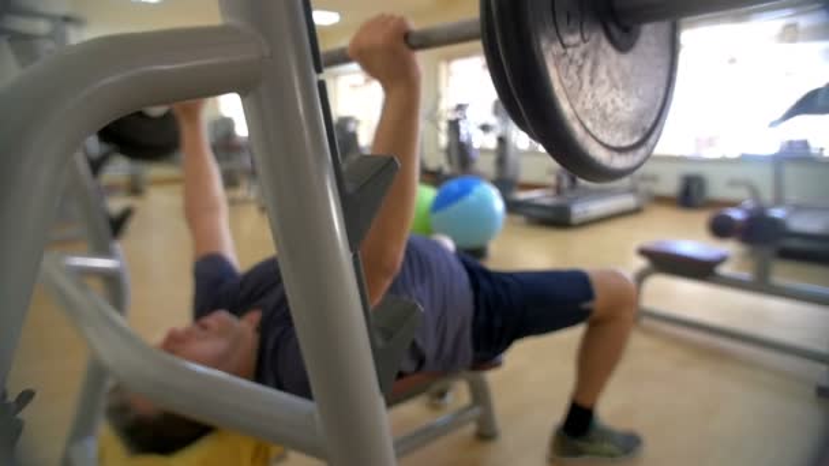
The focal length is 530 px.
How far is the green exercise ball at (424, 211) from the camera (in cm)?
268.2
